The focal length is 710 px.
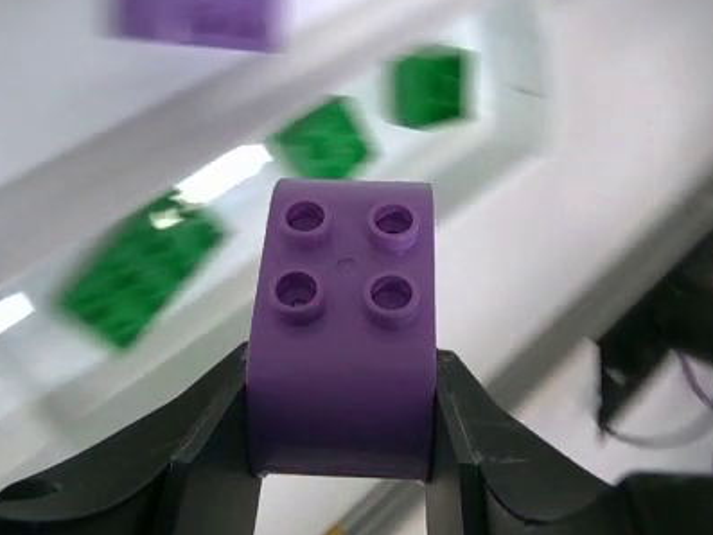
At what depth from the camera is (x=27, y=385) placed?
256 mm

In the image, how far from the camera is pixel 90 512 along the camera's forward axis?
0.201 feet

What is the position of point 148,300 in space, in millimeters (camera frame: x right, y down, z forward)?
(-78, 12, 264)

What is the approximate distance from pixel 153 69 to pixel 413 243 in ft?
0.52

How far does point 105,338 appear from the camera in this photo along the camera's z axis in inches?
10.18

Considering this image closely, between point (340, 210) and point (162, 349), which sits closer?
point (340, 210)

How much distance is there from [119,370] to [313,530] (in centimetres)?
17.4

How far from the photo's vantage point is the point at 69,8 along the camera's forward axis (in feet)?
0.74

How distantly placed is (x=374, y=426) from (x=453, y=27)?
264 mm

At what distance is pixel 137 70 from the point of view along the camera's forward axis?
9.69 inches

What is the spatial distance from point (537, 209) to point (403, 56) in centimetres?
16.1

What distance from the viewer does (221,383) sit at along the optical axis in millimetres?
118

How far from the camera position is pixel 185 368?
0.29 metres

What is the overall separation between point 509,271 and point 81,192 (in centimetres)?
27.1

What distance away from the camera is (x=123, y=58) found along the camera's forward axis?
0.791 feet

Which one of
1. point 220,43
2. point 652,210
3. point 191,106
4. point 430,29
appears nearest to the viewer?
point 220,43

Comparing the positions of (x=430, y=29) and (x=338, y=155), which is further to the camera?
(x=430, y=29)

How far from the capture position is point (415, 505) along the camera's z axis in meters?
0.45

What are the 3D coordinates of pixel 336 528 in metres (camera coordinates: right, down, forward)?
(-0.012, 0.154, 0.413)

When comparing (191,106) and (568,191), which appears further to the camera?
(568,191)

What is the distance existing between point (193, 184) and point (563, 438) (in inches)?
15.40

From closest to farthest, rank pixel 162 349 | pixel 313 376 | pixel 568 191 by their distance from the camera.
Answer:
1. pixel 313 376
2. pixel 162 349
3. pixel 568 191

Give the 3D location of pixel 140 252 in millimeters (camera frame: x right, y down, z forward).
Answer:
(-79, -6, 259)
